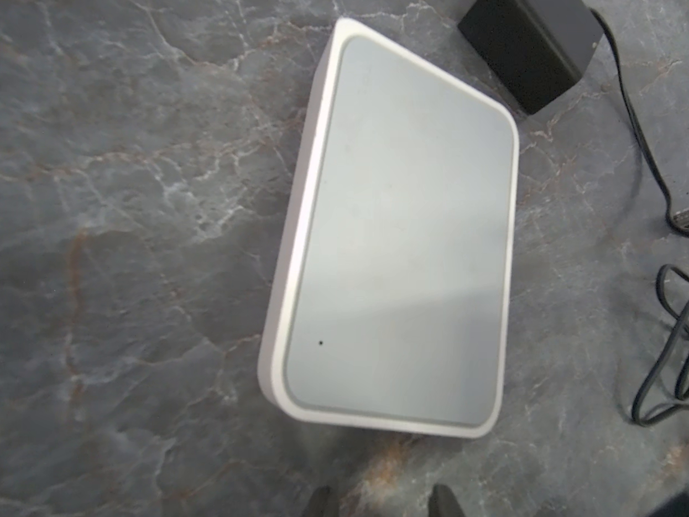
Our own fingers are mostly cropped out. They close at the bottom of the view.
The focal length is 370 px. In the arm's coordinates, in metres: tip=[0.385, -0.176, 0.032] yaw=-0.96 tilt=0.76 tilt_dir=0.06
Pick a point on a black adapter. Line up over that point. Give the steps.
Black adapter: at (528, 46)
Where the gripper would land: (346, 490)
Error right in the picture ~ 0.066 m
Error up in the picture ~ 0.148 m
Picture right, in the arm's axes = (cos(yaw), sin(yaw)) = (cos(-0.96), sin(-0.96)) = (0.574, -0.819)
Picture up, in the arm's axes = (-sin(yaw), cos(yaw)) = (0.819, 0.574)
Move = error right * picture right + error up * picture up = 0.066 * (0.574, -0.819) + 0.148 * (0.819, 0.574) = (0.159, 0.031) m
New position = tip + move = (0.385, -0.176) + (0.159, 0.031) = (0.544, -0.145) m
Distance to move = sqrt(0.159**2 + 0.031**2) = 0.162 m
Already lined up (within 0.02 m)? 0.162 >= 0.02, so no
